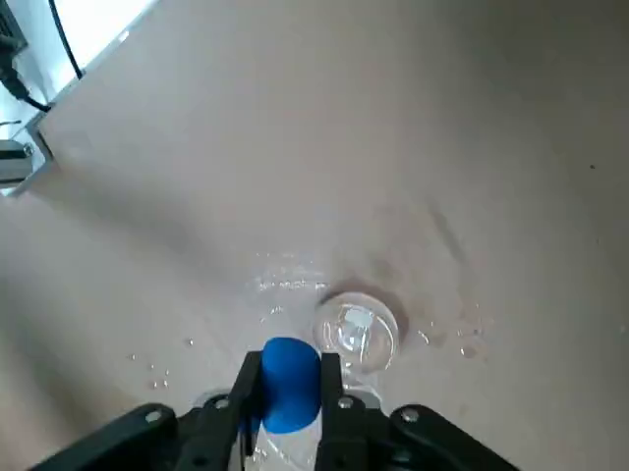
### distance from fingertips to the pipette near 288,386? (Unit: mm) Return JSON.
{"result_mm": 26}

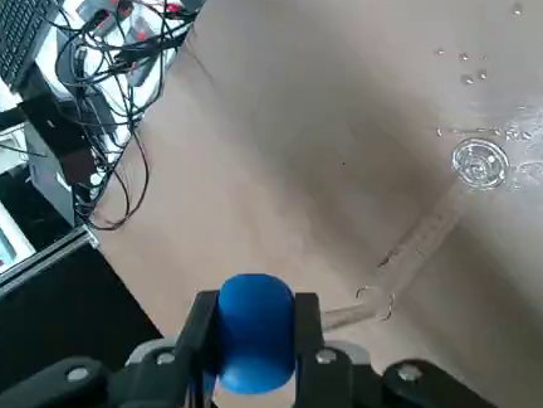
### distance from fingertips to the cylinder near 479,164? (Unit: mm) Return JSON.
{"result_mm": 433}

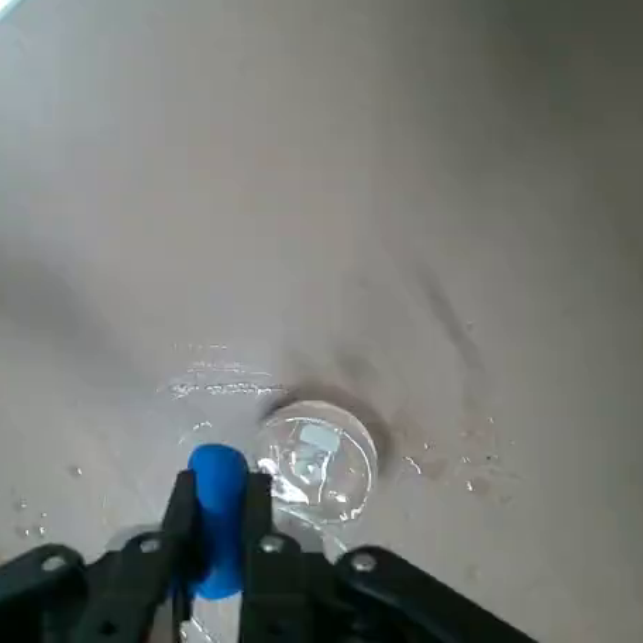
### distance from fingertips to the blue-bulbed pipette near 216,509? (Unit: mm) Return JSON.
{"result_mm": 21}

